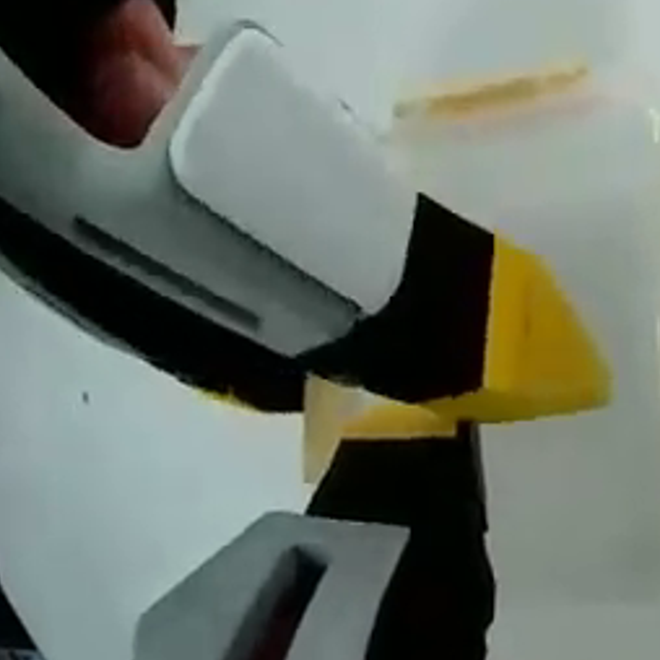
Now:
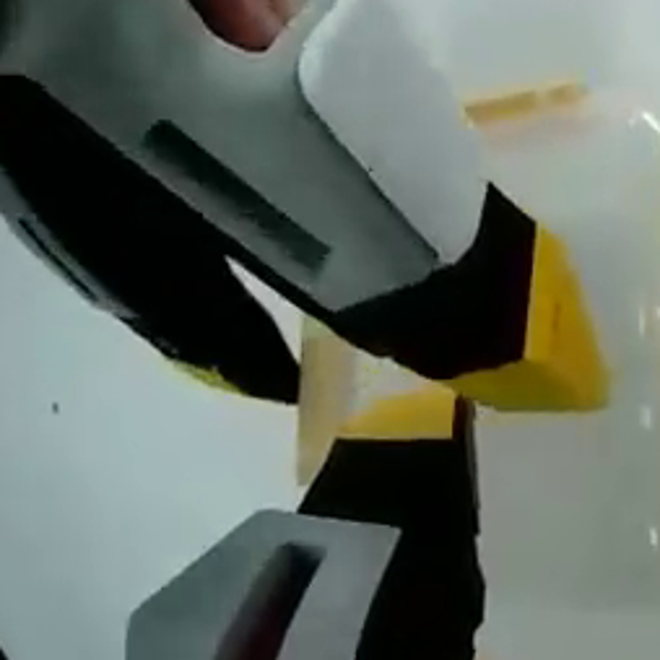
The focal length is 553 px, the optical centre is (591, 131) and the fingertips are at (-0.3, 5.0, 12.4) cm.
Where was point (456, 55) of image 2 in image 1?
[461, 40]
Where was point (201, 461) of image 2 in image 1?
[217, 458]
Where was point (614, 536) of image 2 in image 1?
[618, 533]
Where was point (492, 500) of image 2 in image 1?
[497, 498]
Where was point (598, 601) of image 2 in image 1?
[602, 598]
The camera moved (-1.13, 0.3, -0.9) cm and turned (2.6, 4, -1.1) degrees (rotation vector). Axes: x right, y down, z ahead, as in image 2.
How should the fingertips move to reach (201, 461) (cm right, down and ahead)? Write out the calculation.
Same point in image 1: (217, 458)
Lens distortion: too large to triangulate
Estimated depth ≈ 19.8 cm
Right of the camera ≈ -20.7 cm
Down from the camera ≈ 17.5 cm
Offset = (right, down, depth) − fingertips = (-20.7, 17.5, 19.8) − (-0.3, 5.0, 12.4) = (-20.4, 12.5, 7.4) cm
Between the fingers? no
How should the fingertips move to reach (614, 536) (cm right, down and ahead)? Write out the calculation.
Same point in image 1: (618, 533)
Lens distortion: significant, but it mostly cancels in the depth
Without the rotation = (618, 533) rotated by (-2.6, -4, 1.1) degrees = (571, 573)
Parallax in x = 571 − 614 = -43 px
Pixels from centre = 571 − 591 = -20 px
Depth = (focal length × move right − pixels from centre × move ahead) ÷ parallax = (553 × (-1.13) − (-20) × (-0.9)) ÷ (-43) = (-624.89 − 18) ÷ (-43) = -642.89 ÷ (-43) = 15.0 cm
Right of the camera ≈ 0.8 cm
Down from the camera ≈ 13.7 cm
Offset = (right, down, depth) − fingertips = (0.8, 13.7, 15.0) − (-0.3, 5.0, 12.4) = (1.1, 8.7, 2.6) cm
Between the fingers? no
